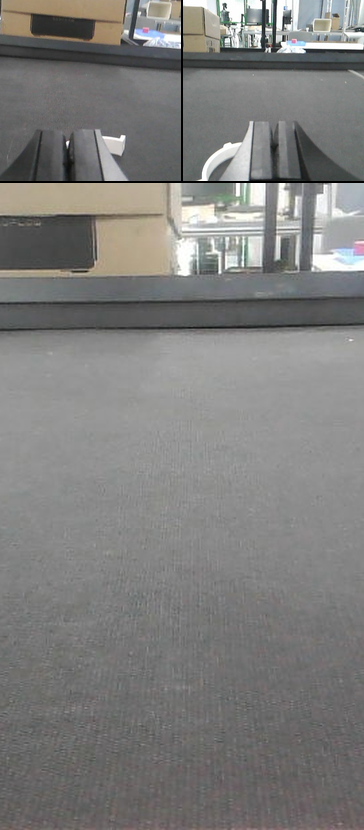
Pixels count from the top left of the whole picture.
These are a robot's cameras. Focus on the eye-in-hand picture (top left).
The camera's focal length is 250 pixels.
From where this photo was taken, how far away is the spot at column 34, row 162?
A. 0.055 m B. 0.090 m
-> B
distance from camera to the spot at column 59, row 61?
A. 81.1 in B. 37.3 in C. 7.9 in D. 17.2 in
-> B
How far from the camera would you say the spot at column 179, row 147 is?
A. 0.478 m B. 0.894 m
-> A
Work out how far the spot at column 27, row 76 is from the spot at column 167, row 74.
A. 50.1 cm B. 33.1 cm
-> A
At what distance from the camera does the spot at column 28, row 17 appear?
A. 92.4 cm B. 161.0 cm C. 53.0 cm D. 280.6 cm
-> A
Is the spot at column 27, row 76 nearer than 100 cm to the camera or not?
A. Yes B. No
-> A
